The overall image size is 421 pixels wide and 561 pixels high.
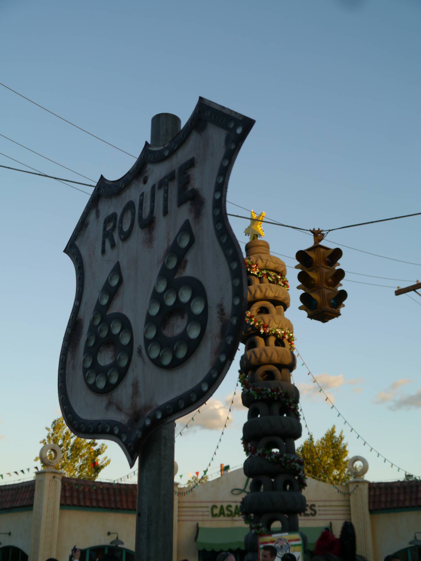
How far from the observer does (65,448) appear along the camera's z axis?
1157 inches

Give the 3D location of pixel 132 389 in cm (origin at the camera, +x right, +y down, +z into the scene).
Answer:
(-57, 79, 434)

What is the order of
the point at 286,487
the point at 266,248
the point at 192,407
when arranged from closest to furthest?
the point at 192,407 < the point at 286,487 < the point at 266,248

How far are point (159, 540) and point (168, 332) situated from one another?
1.38m

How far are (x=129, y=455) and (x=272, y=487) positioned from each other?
33.5 feet

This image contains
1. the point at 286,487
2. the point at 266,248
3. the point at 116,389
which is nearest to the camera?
the point at 116,389

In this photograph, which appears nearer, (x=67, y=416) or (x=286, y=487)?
(x=67, y=416)

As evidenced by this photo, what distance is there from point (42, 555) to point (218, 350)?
17958 millimetres

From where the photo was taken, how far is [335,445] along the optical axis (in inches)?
1577

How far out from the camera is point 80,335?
5188mm

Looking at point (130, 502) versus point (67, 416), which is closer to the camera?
point (67, 416)

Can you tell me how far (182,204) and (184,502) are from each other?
20.1m

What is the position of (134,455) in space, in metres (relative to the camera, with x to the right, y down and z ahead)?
(-0.52, 1.21, 4.12)

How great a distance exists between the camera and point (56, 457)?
67.2 feet

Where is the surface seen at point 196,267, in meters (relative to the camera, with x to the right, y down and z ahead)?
(-0.10, -0.09, 4.19)

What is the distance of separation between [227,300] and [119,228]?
1.78 m

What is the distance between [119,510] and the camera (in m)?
21.2

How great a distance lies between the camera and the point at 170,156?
492cm

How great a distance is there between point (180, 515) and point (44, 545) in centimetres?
531

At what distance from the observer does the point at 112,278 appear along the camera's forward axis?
5.04m

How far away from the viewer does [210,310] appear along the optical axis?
3.94m

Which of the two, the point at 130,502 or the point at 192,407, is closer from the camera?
the point at 192,407

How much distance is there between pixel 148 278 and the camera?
4633mm
